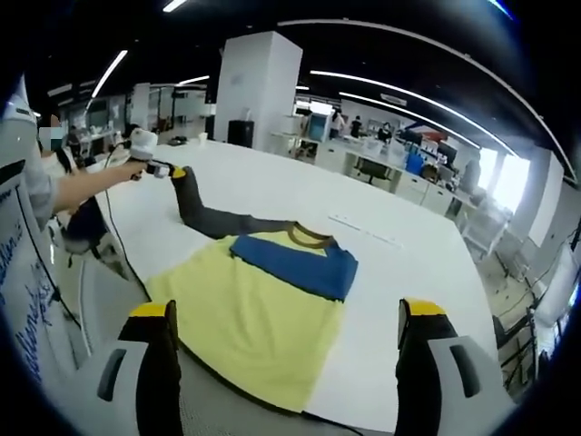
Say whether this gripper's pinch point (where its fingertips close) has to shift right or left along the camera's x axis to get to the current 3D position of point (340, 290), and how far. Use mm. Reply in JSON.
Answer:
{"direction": "right", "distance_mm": 106}

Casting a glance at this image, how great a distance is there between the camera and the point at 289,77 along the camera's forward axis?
2751 millimetres

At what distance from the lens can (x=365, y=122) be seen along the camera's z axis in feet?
17.40

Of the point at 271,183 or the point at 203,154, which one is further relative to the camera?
the point at 203,154

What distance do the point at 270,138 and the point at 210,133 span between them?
1285 millimetres

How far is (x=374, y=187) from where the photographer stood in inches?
43.29

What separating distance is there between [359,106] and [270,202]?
6.26 metres

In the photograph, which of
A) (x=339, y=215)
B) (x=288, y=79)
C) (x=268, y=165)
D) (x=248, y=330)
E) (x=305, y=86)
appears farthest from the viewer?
(x=305, y=86)

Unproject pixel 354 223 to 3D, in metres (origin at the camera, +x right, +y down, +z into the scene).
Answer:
(0.247, 0.018, 0.672)

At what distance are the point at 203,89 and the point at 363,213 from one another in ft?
21.51

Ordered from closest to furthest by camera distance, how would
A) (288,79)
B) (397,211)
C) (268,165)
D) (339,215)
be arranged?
(339,215)
(397,211)
(268,165)
(288,79)

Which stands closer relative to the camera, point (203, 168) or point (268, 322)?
point (268, 322)

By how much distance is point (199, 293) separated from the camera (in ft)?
1.09

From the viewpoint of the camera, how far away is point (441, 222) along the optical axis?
862 mm

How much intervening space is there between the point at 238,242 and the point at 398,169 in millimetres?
2340

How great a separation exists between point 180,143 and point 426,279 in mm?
1840

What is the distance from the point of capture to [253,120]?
8.981 feet

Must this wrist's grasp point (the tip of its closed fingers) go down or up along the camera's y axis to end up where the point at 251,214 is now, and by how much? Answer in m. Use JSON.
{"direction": "up", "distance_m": 0.069}

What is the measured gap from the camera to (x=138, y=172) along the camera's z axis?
374 mm

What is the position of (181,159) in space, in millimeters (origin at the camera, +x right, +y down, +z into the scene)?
(-667, -376, 1043)

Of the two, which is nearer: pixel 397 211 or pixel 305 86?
pixel 397 211

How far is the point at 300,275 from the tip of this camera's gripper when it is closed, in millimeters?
301

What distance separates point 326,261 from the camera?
47.1 cm

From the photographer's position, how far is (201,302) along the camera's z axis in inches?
12.47

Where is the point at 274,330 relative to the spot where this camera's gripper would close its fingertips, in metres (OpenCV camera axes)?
(-0.033, 0.140, 0.170)

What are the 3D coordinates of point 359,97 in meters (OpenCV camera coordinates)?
(2.388, -4.011, 5.111)

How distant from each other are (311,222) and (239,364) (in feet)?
1.61
